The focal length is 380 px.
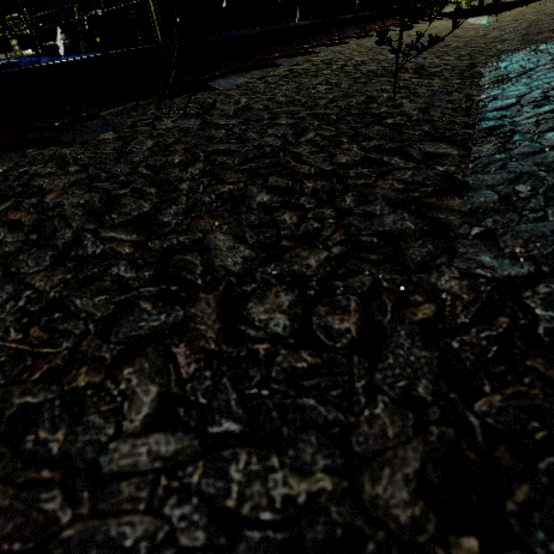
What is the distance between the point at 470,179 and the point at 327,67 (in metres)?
1.35

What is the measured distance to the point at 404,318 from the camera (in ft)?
1.50

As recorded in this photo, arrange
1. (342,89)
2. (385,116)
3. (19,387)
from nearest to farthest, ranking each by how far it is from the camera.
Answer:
(19,387), (385,116), (342,89)

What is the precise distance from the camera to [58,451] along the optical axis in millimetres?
329

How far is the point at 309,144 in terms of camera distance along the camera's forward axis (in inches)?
36.7

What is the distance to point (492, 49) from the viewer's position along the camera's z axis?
7.19 ft

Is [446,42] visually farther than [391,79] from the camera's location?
Yes

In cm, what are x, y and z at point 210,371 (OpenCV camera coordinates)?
(-7, 9, 40)

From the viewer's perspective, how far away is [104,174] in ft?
2.59

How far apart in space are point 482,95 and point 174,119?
1107 mm

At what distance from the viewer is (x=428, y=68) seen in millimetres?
1757

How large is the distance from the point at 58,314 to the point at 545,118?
1.15 m

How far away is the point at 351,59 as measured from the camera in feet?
6.70

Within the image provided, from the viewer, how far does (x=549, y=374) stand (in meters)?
0.39

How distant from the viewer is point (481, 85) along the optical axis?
1445 mm

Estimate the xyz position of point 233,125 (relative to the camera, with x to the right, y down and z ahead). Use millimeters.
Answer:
(-129, -443, 1068)

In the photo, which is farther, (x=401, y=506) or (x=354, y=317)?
(x=354, y=317)

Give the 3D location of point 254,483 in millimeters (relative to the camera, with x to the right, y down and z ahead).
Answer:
(-19, 157, 315)

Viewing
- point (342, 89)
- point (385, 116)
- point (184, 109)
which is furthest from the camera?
point (342, 89)

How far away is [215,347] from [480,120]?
1113mm

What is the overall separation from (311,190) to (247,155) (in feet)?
0.77

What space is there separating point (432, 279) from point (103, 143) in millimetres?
865
